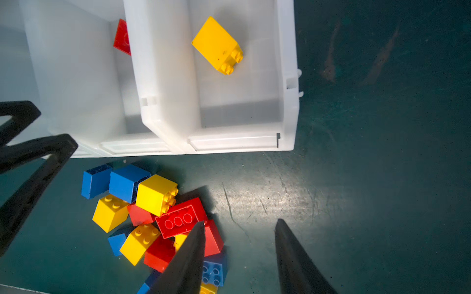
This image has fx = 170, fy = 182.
Versus the chunky blue plastic brick at pixel (95, 184), is the yellow lego at pixel (213, 42) further right or further left in the image?
(A) left
(B) right
Answer: (B) right
Looking at this image, would you say the yellow brick at pixel (157, 190) sits within 7 centimeters of the gripper's fingertips in a direct line?
(A) No
(B) Yes
Answer: (A) No
Look at the chunky blue plastic brick at pixel (95, 184). Is the yellow lego at pixel (213, 42) farther from the camera than that, or closer?
(A) closer
(B) farther
Answer: (A) closer
To head to the chunky blue plastic brick at pixel (95, 184), should the yellow lego at pixel (213, 42) move down or up in the image?
(A) up
(B) down
Answer: (B) down
